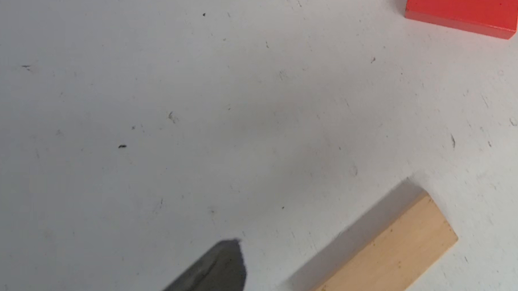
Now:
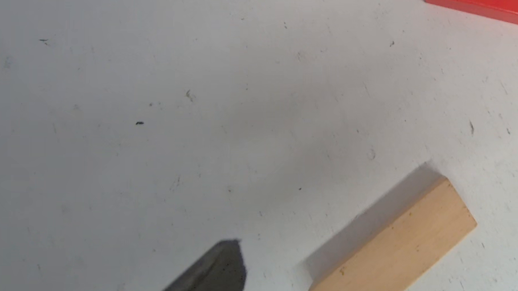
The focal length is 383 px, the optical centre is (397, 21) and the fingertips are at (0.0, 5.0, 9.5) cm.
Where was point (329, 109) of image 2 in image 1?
[311, 127]
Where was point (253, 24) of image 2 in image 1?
[235, 44]
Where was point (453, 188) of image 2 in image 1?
[434, 203]
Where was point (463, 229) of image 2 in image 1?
[444, 244]
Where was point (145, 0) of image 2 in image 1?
[126, 22]
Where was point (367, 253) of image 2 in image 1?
[349, 270]
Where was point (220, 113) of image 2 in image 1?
[202, 133]
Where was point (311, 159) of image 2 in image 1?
[293, 177]
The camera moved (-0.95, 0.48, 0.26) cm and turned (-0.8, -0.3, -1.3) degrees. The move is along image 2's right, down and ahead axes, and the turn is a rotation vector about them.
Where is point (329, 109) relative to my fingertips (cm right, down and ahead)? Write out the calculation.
Match in image 1: (311, 127)
Lens distortion: small
With the camera's turn undone = (311, 127) rotated by (0.8, 0.3, 1.3) degrees = (311, 119)
Disparity in x = 311 − 329 = -18 px
Pixels from centre = 311 − 397 = -86 px
Depth = (focal length × move right − pixels from centre × move ahead) / disparity = (383 × (-0.95) − (-86) × 0.26) / (-18) = (-363.85 − (-22.36)) / (-18) = -341.49 / (-18) = 19.0 cm
Right of the camera ≈ -3.4 cm
Down from the camera ≈ 4.1 cm
From the fingertips = (right, down, depth) − fingertips = (-3.4, 4.1, 19.0) − (0.0, 5.0, 9.5) = (-3.4, -0.9, 9.5) cm
Would closing now pinch that exact spot? no
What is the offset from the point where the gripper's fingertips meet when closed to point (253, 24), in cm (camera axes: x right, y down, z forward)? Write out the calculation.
Match in image 1: (235, 44)
Lens distortion: small
With the camera's turn undone = (235, 44) rotated by (0.8, 0.3, 1.3) degrees = (237, 35)
Disparity in x = 237 − 253 = -16 px
Pixels from centre = 237 − 397 = -160 px
Depth = (focal length × move right − pixels from centre × move ahead) / disparity = (383 × (-0.95) − (-160) × 0.26) / (-16) = (-363.85 − (-41.6)) / (-16) = -322.25 / (-16) = 20.1 cm
Right of the camera = (x − centre x) × depth / focal length = (253 − 397) × 20.1 / 383 = -7.6 cm
Down from the camera = (y − centre y) × depth / focal length = (24 − 21) × 20.1 / 383 = 0.2 cm
From the fingertips = (right, down, depth) − fingertips = (-7.6, 0.2, 20.1) − (0.0, 5.0, 9.5) = (-7.6, -4.8, 10.6) cm
Would closing now pinch that exact spot? no
